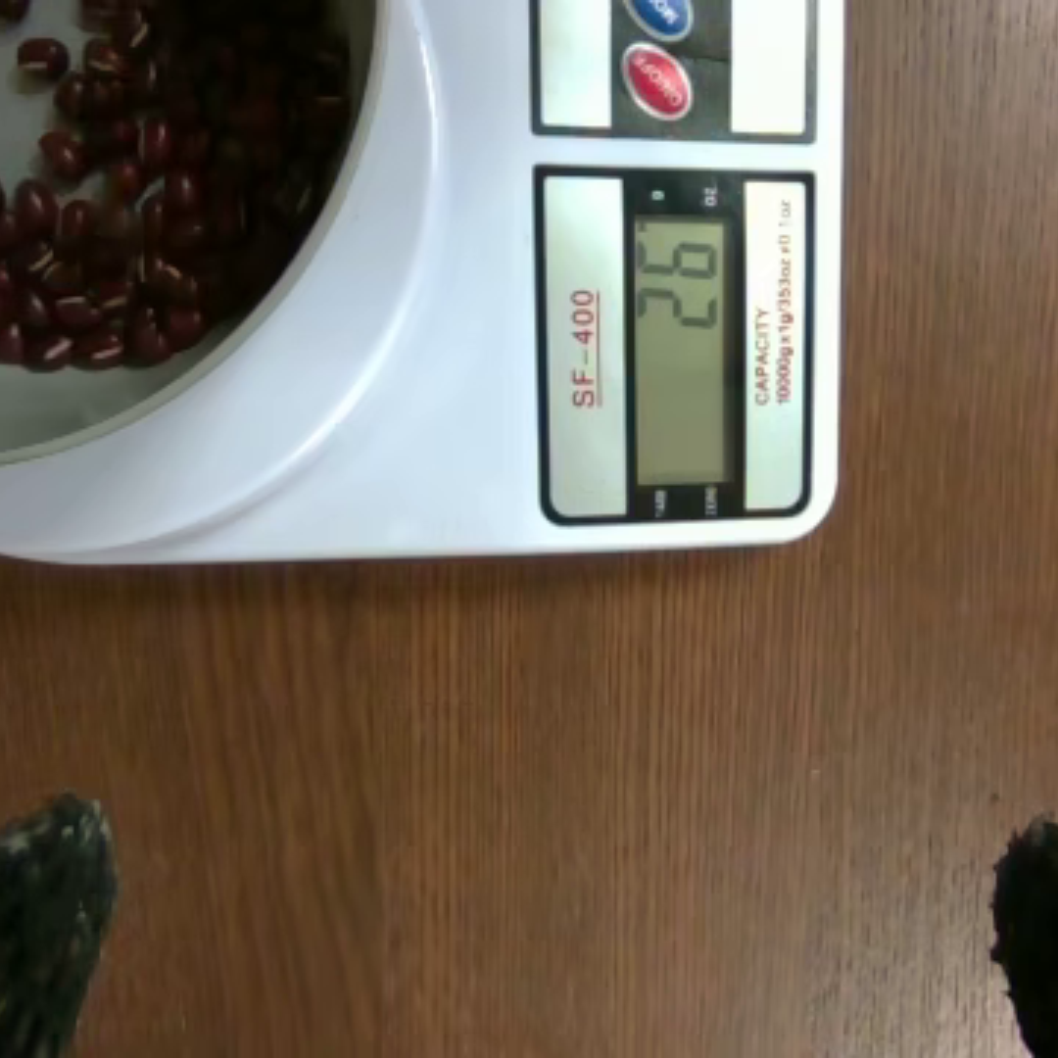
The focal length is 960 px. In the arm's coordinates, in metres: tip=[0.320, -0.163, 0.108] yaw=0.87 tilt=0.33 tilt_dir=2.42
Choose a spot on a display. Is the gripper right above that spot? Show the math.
Display: at (683, 445)
Going straight down, the gripper lands at: (564, 617)
Error right in the image ≈ 0.023 m
Error up in the image ≈ 0.039 m
Image right, in the arm's axes = (cos(yaw), sin(yaw)) = (cos(0.87), sin(0.87)) = (0.645, 0.764)
Image up, in the arm's axes = (-sin(yaw), cos(yaw)) = (-0.764, 0.645)
Move = error right × image right + error up × image up = 0.023 × (0.645, 0.764) + 0.039 × (-0.764, 0.645) = (-0.015, 0.043) m
New position = tip + move = (0.320, -0.163) + (-0.015, 0.043) = (0.305, -0.120) m
Length of the move = √((-0.015)² + 0.043²) = 0.046 m
Lined up (within 0.02 m)? 0.046 ≥ 0.02, so no
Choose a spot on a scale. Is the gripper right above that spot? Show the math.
Scale: at (527, 371)
Going straight down, the gripper lands at: (564, 617)
Error right in the image ≈ -0.008 m
Error up in the image ≈ 0.053 m
Image right, in the arm's axes = (cos(yaw), sin(yaw)) = (cos(0.87), sin(0.87)) = (0.645, 0.764)
Image up, in the arm's axes = (-sin(yaw), cos(yaw)) = (-0.764, 0.645)
Move = error right × image right + error up × image up = -0.008 × (0.645, 0.764) + 0.053 × (-0.764, 0.645) = (-0.046, 0.028) m
New position = tip + move = (0.320, -0.163) + (-0.046, 0.028) = (0.274, -0.135) m
Length of the move = √((-0.046)² + 0.028²) = 0.054 m
Lined up (within 0.02 m)? 0.054 ≥ 0.02, so no
